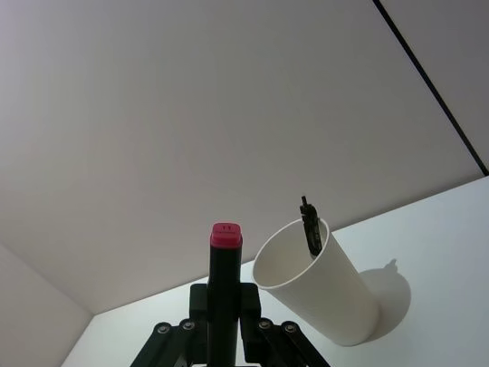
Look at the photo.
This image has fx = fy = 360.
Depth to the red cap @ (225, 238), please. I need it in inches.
5.9
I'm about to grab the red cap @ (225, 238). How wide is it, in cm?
1.3
